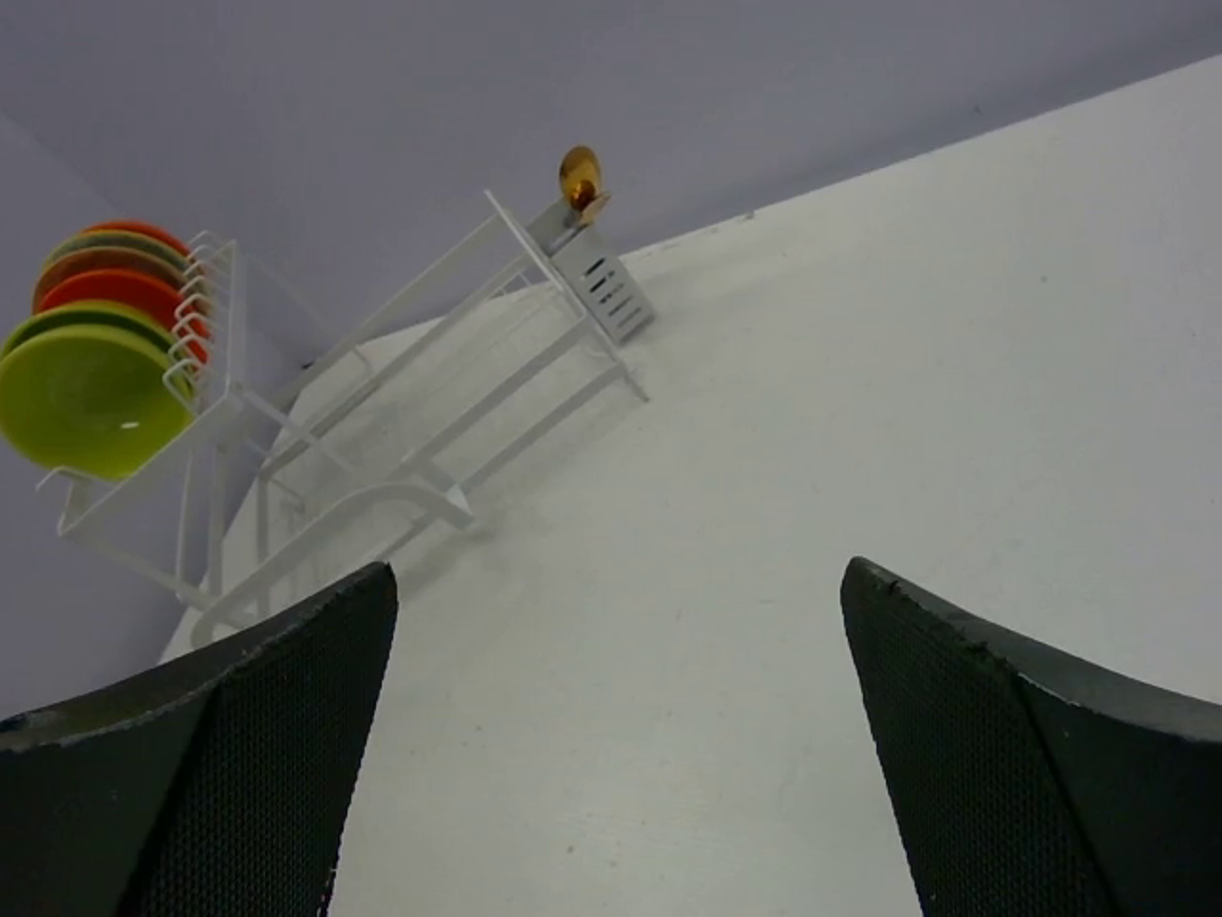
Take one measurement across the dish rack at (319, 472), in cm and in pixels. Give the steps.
Real span ~ 45.9 cm
Edges: (63, 502), (613, 253)
Apparent span = sqrt((613 - 63)**2 + (502 - 253)**2) = 604 px
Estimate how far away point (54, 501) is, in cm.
79.8
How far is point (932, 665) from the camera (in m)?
0.105
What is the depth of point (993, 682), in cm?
8.8
